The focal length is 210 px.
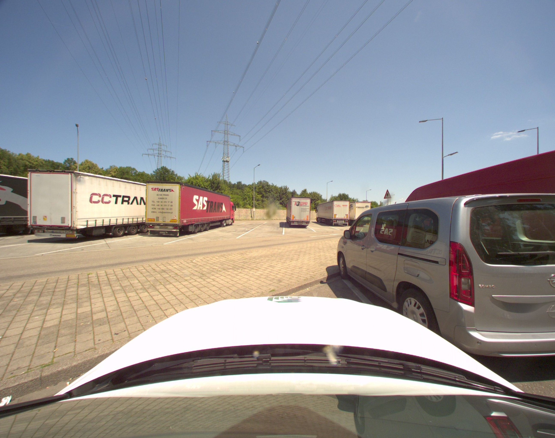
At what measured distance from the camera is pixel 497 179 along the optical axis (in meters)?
3.91

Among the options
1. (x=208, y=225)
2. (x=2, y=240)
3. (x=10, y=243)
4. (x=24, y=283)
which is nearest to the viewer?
(x=24, y=283)

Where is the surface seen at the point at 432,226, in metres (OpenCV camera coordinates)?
(1.66, 0.10, 2.27)

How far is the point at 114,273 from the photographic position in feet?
16.8

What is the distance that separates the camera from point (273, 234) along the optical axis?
1884 centimetres

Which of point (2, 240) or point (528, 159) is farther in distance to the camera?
point (2, 240)

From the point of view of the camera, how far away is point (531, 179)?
3.35 m

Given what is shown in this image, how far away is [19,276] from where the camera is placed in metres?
5.40

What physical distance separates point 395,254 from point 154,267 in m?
5.89

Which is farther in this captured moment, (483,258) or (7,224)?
(7,224)

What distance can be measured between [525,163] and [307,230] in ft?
68.7

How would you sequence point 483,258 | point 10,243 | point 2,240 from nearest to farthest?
point 483,258 → point 10,243 → point 2,240

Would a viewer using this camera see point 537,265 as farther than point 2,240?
No

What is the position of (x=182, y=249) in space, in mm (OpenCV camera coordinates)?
(-4773, 1508, 10028)

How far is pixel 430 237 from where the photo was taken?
2.37 meters

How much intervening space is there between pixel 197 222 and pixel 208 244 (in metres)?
6.88

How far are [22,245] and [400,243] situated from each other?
17.5 m

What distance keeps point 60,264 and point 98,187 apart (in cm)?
792

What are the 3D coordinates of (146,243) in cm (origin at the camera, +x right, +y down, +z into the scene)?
(-807, 151, 1245)

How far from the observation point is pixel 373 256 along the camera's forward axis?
345 centimetres

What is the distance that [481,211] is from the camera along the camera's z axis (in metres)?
2.14

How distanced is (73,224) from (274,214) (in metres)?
43.3

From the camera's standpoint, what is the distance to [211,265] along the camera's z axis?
6044mm
